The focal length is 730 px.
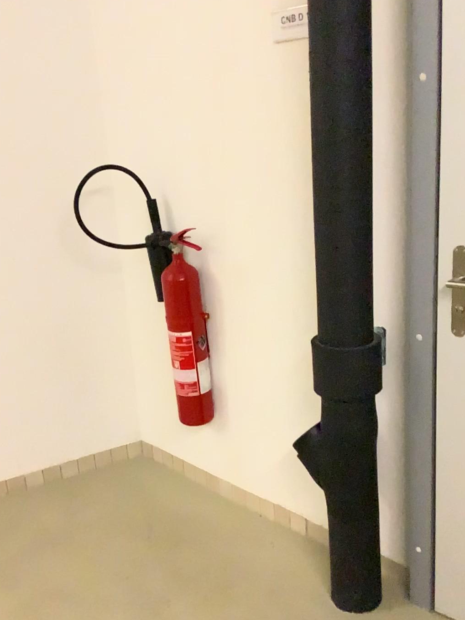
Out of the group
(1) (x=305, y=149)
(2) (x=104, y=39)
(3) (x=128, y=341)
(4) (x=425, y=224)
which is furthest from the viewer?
(3) (x=128, y=341)

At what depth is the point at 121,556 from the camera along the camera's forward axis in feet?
8.18

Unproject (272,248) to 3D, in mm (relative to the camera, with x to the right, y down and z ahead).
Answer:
(127, -197, 2345)

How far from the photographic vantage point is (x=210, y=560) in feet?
7.98

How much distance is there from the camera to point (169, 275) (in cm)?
255

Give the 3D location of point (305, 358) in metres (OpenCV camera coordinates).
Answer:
(0.24, 0.15, 2.33)

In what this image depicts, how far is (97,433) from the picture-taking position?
3.13 metres

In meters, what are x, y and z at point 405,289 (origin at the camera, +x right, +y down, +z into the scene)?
(0.47, -0.06, 1.99)

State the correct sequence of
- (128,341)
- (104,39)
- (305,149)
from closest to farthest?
1. (305,149)
2. (104,39)
3. (128,341)

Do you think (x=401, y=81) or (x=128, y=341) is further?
(x=128, y=341)

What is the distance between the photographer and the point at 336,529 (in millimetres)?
2058

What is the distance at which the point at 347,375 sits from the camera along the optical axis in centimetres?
193

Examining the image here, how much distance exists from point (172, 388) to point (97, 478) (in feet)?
2.26

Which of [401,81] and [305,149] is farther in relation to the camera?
[305,149]

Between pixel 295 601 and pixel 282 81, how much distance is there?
156 centimetres

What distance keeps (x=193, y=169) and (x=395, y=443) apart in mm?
1141

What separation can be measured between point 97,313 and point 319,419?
1.32 m

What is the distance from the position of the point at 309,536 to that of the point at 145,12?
1.89 metres

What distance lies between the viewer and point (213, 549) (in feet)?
8.17

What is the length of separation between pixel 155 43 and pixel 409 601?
198 centimetres

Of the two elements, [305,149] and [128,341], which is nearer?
[305,149]

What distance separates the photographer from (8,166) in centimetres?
272

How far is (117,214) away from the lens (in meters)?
2.92
